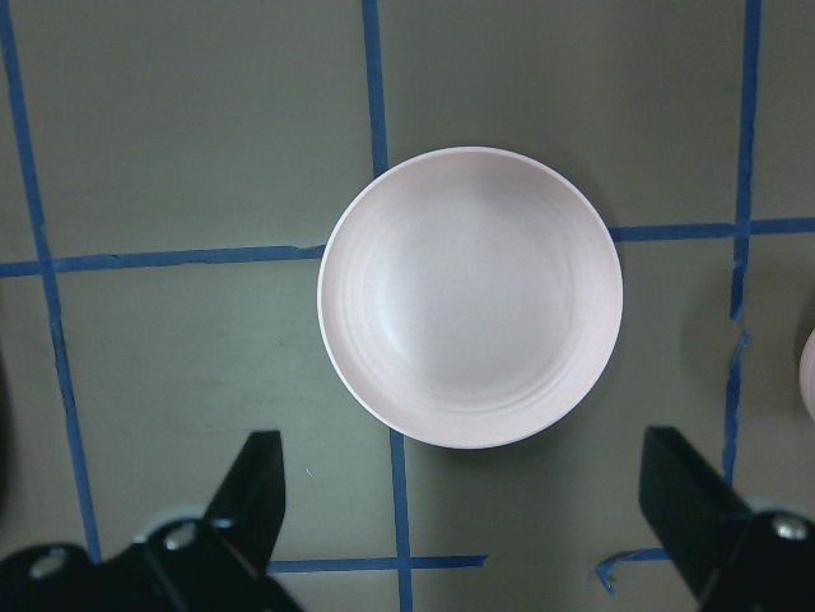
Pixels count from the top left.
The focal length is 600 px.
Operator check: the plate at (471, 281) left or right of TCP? Right
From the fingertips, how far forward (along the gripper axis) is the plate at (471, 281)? 26 centimeters
